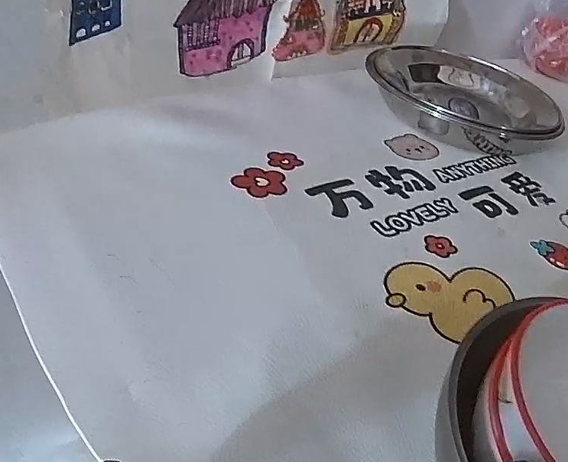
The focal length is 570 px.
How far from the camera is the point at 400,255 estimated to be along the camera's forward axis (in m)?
0.298

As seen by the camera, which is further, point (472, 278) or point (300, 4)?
point (300, 4)

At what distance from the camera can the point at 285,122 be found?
0.403 metres

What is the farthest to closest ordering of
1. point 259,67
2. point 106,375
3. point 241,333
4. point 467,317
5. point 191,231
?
point 259,67 > point 191,231 > point 467,317 > point 241,333 > point 106,375

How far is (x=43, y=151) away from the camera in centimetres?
33.3

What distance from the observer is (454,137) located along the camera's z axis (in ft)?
1.337

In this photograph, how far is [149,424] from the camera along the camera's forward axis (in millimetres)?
198

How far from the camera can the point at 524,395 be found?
15.8 centimetres

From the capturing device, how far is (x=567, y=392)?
168mm

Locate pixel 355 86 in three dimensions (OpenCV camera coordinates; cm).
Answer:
(5.9, -12.5, 47.5)

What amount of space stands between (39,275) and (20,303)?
0.060 feet

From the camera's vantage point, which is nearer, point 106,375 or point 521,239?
point 106,375

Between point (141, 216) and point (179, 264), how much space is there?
0.140 ft

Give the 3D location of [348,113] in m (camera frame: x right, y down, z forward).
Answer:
(0.048, -0.090, 0.430)

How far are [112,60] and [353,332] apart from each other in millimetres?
255

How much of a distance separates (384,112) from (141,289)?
0.863 feet

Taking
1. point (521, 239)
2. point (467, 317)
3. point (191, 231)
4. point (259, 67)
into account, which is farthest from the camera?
point (259, 67)

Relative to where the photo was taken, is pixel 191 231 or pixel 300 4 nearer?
pixel 191 231

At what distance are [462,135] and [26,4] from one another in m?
0.309

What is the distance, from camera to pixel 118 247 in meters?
0.274

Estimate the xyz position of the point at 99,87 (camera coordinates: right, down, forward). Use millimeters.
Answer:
(-128, -103, 379)

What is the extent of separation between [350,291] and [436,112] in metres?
0.177

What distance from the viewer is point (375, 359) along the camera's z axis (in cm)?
23.8
